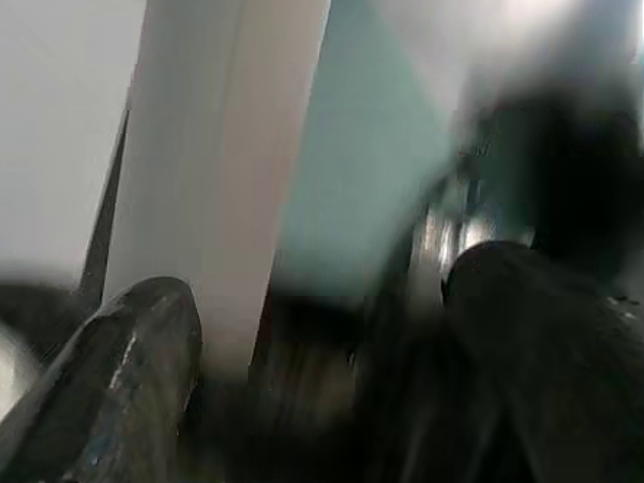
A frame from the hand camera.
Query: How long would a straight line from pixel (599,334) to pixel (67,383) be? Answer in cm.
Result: approximately 6.1 cm
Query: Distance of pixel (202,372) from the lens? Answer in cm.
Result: approximately 10.2 cm
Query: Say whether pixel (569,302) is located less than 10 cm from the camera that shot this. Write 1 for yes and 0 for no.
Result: 1
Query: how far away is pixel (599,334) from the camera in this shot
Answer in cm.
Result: approximately 7.2 cm
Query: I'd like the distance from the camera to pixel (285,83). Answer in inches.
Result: approximately 3.7 in
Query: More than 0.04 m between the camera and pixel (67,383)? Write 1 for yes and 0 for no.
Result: 1
